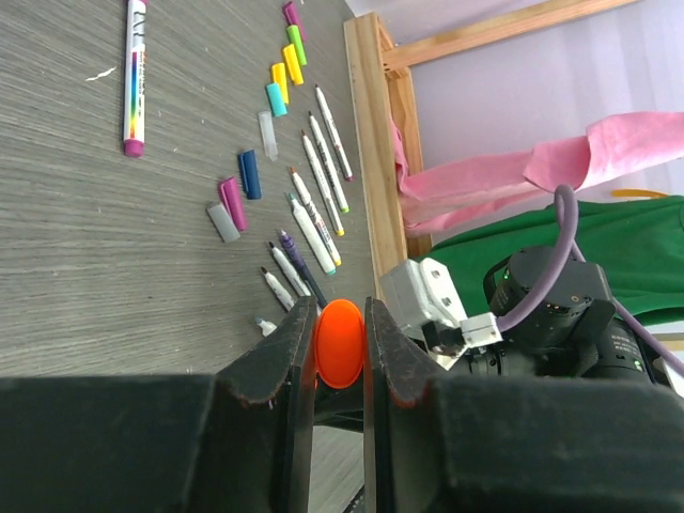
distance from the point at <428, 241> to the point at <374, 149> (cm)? 26.3
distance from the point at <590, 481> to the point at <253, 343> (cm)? 32.6
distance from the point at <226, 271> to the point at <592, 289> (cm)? 25.2
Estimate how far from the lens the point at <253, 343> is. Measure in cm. 33.8
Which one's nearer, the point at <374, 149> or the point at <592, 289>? point at <592, 289>
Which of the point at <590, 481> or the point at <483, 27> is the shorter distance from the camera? point at <590, 481>
